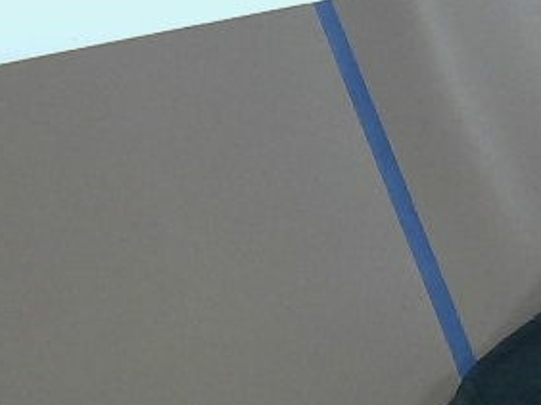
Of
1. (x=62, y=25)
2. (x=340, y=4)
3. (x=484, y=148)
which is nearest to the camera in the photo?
(x=484, y=148)

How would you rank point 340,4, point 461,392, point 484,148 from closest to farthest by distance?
point 461,392 → point 484,148 → point 340,4

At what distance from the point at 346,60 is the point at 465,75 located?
0.063 m

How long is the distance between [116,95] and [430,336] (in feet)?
0.637

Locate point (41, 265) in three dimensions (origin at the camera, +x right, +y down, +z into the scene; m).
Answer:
(-0.103, 0.029, 0.415)

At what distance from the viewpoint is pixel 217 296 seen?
1.355 ft

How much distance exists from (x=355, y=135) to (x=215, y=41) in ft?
0.286

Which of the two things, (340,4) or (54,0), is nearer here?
(340,4)

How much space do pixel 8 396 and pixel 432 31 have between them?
28.1cm

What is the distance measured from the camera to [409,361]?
0.403 meters

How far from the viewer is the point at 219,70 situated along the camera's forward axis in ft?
1.528

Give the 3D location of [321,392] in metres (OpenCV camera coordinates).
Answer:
(0.023, 0.085, 0.395)

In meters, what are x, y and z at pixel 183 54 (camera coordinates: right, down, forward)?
(-0.043, -0.074, 0.468)

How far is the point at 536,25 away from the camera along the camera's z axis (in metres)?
0.491

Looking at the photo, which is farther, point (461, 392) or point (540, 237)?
point (540, 237)

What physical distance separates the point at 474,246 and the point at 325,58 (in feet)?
0.415

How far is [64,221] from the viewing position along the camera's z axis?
1.396ft

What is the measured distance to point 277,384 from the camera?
0.396 metres

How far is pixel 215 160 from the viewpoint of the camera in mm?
443

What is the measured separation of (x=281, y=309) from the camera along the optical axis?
0.411 m

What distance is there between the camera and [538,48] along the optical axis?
19.07 inches

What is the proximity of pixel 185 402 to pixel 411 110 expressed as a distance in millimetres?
188

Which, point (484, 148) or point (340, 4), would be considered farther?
point (340, 4)
